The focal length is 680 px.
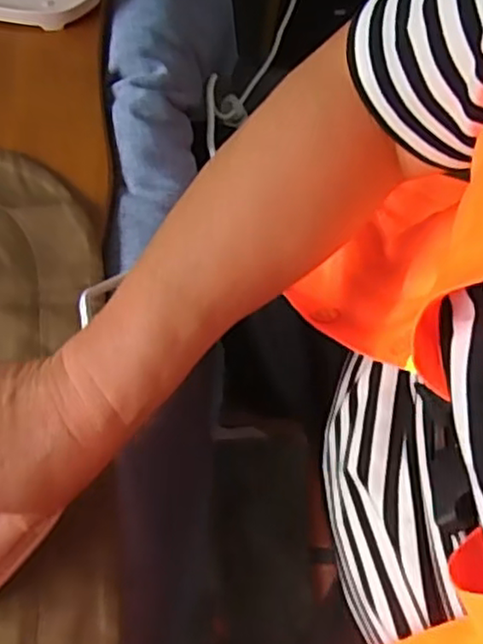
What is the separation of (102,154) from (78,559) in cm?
31.6

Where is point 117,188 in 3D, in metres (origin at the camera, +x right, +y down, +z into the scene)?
(-0.106, -0.114, 0.571)

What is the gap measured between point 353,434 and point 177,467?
0.63 metres

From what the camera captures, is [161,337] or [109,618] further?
[109,618]

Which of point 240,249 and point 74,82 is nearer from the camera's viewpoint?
point 240,249

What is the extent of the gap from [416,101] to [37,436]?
0.24 metres

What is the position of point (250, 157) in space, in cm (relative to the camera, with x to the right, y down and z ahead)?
(0.4, -8.2, 33.2)

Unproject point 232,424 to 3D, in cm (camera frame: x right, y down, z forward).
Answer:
(-1.4, 14.5, 100.2)

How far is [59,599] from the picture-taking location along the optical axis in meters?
0.44

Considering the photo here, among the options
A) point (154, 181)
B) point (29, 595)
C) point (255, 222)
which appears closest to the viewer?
point (255, 222)

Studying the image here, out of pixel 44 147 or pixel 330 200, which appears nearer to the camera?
pixel 330 200

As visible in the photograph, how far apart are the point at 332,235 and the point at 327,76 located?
0.269 feet

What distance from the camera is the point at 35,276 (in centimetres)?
52.0

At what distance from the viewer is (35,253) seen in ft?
1.73

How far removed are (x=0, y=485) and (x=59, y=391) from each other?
5.3 cm

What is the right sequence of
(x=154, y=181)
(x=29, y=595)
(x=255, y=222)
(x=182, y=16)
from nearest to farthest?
(x=255, y=222)
(x=29, y=595)
(x=154, y=181)
(x=182, y=16)

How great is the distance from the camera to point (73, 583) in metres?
0.45

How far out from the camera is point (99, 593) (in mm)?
449

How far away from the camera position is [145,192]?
563mm

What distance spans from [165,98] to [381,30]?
339mm

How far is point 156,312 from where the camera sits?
0.35 metres

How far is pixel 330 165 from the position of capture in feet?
1.09

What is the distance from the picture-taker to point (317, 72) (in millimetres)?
328
